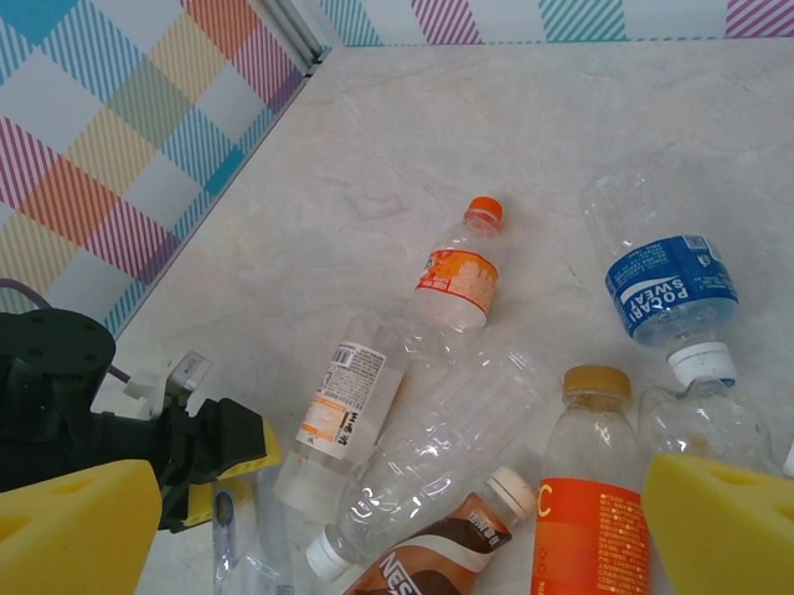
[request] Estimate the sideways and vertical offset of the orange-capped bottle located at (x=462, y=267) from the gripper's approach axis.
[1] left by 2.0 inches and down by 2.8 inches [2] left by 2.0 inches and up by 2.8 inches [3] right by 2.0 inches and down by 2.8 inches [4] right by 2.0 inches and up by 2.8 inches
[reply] 3
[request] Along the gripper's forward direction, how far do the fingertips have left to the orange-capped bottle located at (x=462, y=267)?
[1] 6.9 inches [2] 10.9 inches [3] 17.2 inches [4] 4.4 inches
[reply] 2
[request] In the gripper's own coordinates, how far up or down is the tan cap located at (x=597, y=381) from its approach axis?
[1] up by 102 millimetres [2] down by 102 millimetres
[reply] 2
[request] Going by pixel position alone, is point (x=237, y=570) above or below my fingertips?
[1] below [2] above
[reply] 1
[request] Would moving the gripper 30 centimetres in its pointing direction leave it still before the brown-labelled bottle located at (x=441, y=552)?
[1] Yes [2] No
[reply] 2
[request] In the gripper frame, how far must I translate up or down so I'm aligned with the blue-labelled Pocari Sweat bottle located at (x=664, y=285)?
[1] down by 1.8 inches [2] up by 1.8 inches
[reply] 1
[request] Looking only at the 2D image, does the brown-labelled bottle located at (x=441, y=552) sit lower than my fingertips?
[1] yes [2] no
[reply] 1
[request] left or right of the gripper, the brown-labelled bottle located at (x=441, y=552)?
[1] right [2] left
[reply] 1
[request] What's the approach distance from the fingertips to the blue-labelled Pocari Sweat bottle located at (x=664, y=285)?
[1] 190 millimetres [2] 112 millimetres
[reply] 1
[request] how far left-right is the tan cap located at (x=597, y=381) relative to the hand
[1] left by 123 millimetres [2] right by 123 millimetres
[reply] 2
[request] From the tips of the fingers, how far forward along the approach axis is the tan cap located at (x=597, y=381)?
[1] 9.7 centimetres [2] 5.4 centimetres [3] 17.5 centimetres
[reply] 3
